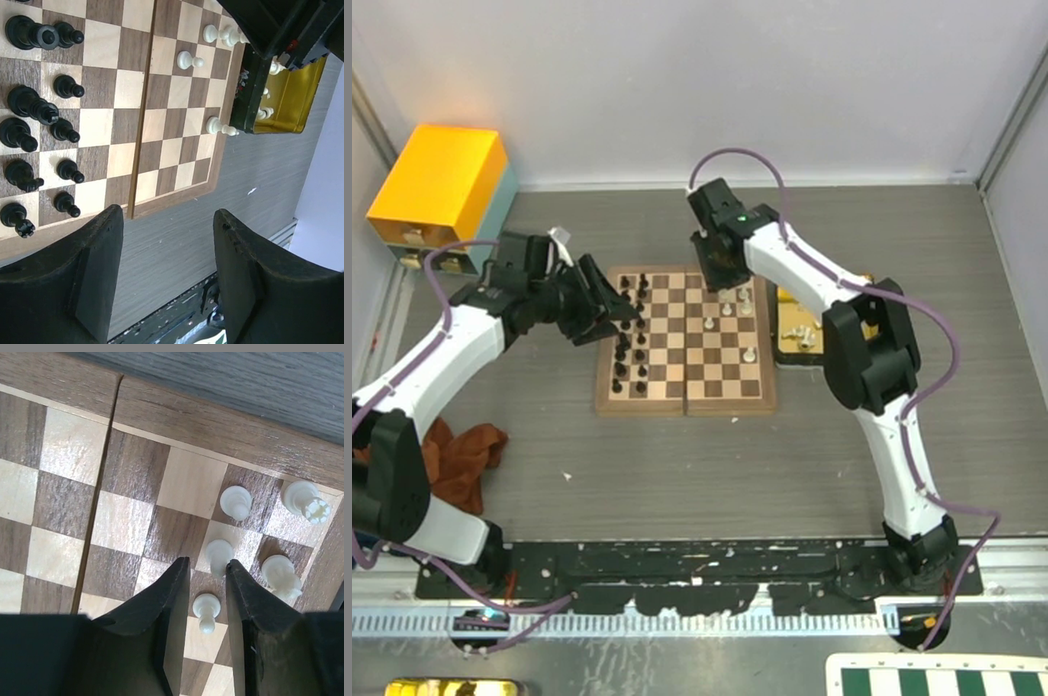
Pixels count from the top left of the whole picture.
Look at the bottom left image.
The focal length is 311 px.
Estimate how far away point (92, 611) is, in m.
0.180
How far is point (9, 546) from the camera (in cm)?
16.6
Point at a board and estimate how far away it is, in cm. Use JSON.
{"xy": [127, 524], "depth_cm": 16.2}
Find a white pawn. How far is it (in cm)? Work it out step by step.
Pixel: (206, 611)
Edge pixels: (193, 613), (218, 613)
Apparent span = 218 - 193 = 25 px
Real span: about 1.4 cm
Depth = focal length * real span / apparent span = 311 * 1.4 / 25 = 17.4 cm
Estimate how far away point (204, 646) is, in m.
0.191
